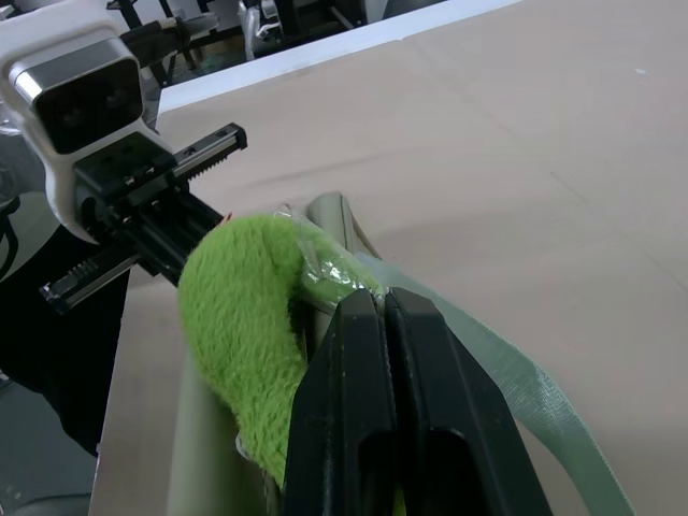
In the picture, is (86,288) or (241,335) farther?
(86,288)

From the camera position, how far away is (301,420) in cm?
6.2

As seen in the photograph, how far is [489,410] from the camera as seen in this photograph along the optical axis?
62mm

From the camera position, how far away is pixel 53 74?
0.145 meters

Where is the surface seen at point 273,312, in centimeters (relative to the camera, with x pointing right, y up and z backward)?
(-1.5, -1.3, -10.0)

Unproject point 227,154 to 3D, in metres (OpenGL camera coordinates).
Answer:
(-0.055, 0.052, -0.213)

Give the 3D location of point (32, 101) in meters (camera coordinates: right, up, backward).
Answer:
(-0.104, 0.054, -0.144)

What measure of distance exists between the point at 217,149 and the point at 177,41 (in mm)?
53

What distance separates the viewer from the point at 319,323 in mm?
109

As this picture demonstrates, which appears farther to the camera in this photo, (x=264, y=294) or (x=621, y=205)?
(x=621, y=205)

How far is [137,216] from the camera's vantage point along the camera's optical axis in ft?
0.594

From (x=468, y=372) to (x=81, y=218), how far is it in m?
0.192

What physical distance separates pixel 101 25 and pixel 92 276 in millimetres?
99

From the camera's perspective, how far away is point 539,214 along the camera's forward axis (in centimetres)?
32.0

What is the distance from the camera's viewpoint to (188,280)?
0.105 metres

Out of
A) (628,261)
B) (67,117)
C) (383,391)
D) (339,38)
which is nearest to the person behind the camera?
(383,391)

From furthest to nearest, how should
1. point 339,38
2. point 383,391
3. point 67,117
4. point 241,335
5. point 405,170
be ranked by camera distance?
point 339,38 → point 405,170 → point 67,117 → point 241,335 → point 383,391

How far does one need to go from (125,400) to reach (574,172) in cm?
37.8

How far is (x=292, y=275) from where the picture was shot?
109 millimetres

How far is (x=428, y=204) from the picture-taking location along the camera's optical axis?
1.159 feet

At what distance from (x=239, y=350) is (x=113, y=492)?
21.3 centimetres

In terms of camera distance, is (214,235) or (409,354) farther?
(214,235)
